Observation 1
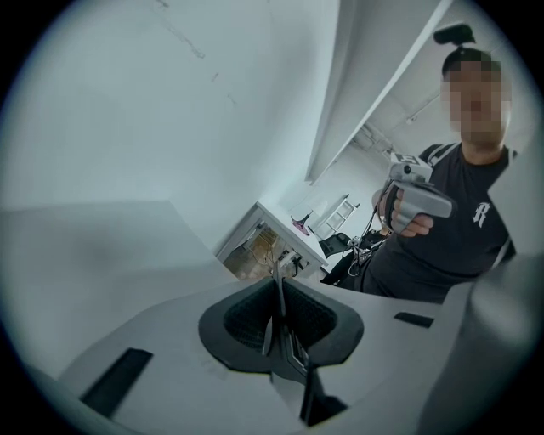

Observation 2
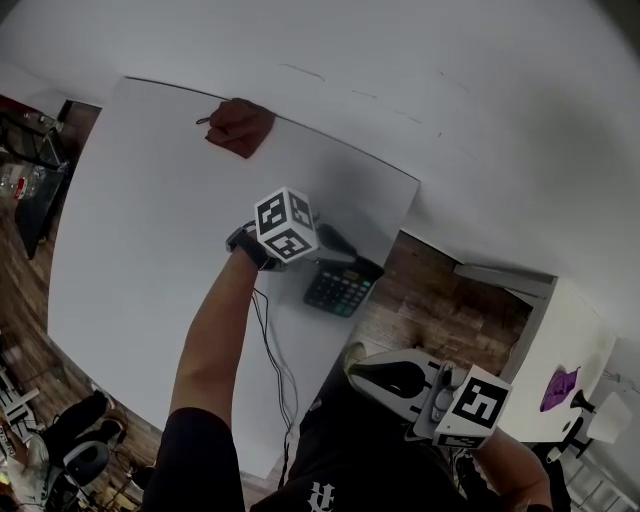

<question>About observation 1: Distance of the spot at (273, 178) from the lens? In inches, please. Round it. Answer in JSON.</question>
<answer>{"value_in": 26}</answer>
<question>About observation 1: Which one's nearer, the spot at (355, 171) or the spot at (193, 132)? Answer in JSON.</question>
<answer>{"value": "spot at (193, 132)"}</answer>
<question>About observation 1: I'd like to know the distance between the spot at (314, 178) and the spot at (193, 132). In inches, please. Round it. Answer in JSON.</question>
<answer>{"value_in": 84}</answer>
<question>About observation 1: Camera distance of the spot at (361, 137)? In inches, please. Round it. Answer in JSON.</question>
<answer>{"value_in": 82}</answer>
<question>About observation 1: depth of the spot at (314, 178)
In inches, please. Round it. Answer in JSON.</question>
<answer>{"value_in": 82}</answer>
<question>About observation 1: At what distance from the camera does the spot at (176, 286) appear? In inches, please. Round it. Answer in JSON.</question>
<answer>{"value_in": 5}</answer>
